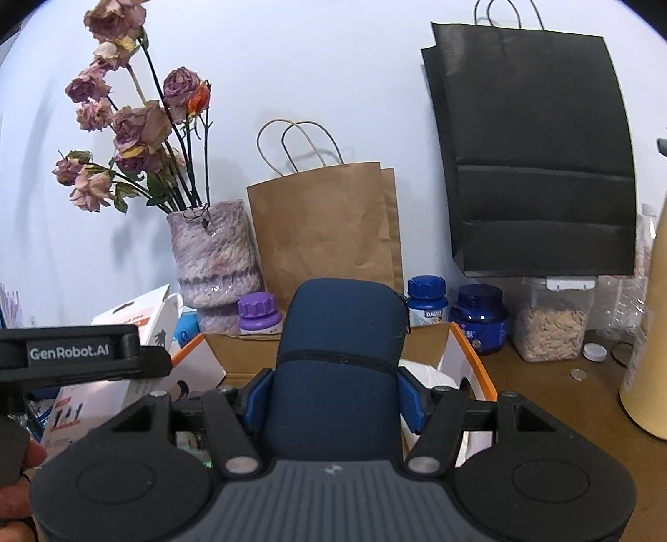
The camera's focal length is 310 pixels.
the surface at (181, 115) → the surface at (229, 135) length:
178 millimeters
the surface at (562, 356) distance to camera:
334 millimeters
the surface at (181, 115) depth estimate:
284 millimeters
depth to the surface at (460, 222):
315 millimeters
